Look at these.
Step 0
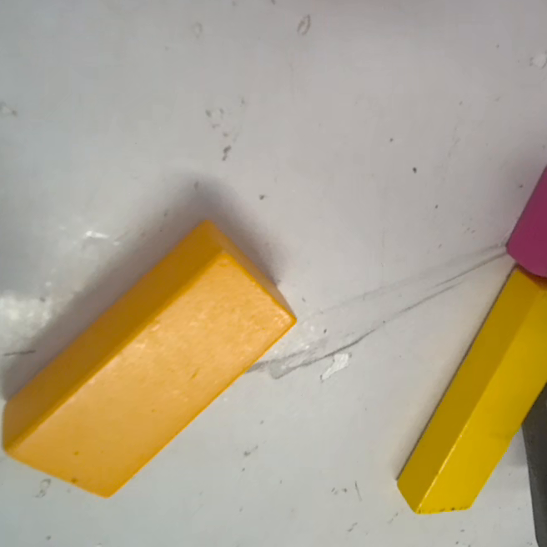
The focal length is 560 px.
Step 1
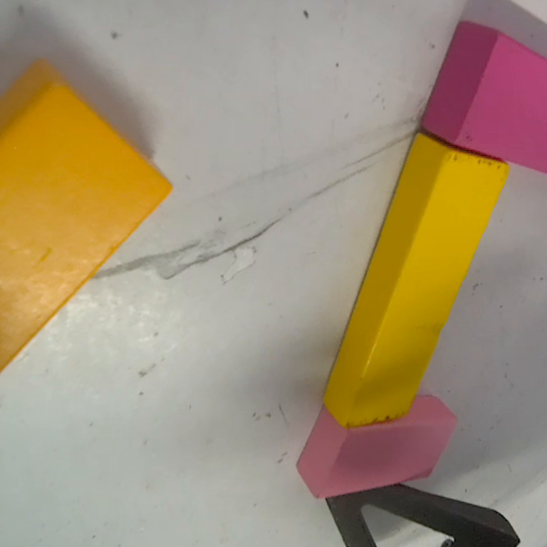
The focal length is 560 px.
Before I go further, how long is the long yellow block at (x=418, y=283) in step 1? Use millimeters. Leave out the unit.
90

